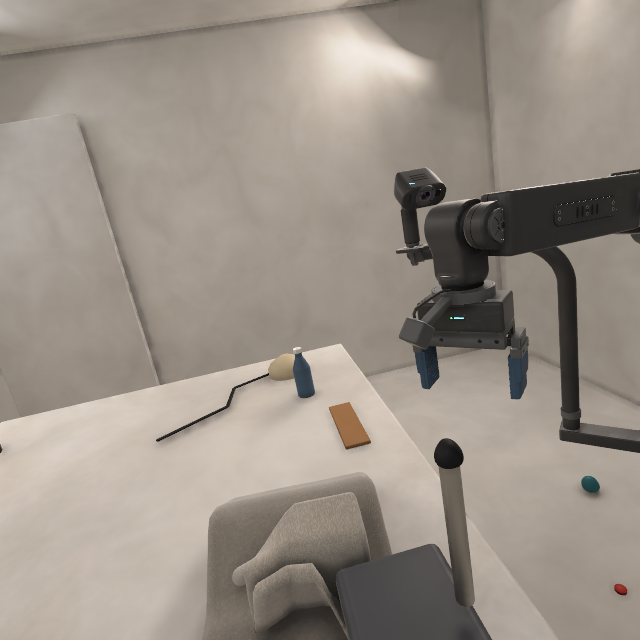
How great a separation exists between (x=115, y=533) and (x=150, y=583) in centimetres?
24.1

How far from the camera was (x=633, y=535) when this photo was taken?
1.589 m

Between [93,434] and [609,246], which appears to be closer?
[93,434]

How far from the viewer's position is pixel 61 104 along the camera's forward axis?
2.686 m

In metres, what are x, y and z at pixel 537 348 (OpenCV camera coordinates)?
(1.692, 0.222, 3.200)

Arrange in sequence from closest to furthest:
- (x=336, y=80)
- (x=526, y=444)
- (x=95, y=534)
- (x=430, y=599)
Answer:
(x=430, y=599)
(x=95, y=534)
(x=526, y=444)
(x=336, y=80)

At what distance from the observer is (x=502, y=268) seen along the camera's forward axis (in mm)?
3427

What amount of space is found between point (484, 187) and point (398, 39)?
4.105 ft

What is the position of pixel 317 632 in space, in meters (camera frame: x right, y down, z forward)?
(-0.004, 0.506, 0.665)

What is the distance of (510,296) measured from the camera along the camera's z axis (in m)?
0.455

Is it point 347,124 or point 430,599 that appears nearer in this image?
point 430,599

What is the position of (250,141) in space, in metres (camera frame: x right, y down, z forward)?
(-0.493, -1.267, 2.918)

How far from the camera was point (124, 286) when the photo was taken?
292.4 cm

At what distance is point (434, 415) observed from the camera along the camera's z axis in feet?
8.834

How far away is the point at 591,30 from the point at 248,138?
2.085 meters

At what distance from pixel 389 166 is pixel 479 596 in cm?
291.3

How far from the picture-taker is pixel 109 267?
287.9cm

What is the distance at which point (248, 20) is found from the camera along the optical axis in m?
2.738

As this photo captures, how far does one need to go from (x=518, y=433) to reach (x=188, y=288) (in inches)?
94.80

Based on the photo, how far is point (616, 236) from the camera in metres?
2.280

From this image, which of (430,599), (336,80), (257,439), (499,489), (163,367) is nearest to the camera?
(430,599)

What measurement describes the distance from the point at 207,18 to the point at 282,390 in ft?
8.009
